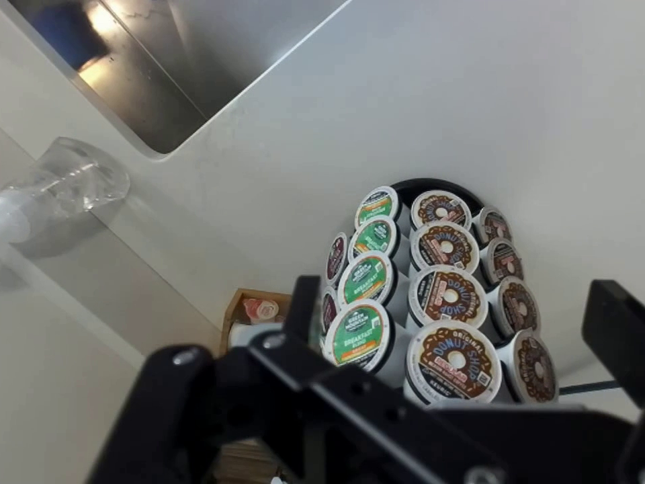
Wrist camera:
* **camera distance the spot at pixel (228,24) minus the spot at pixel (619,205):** 15.5 cm.
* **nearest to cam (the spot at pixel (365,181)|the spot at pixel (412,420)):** The spot at pixel (412,420).
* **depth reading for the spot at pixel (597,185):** 45.4 cm.
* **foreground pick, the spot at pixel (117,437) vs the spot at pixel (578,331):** The spot at pixel (117,437).
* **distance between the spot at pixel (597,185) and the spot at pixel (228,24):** 46.1 cm.
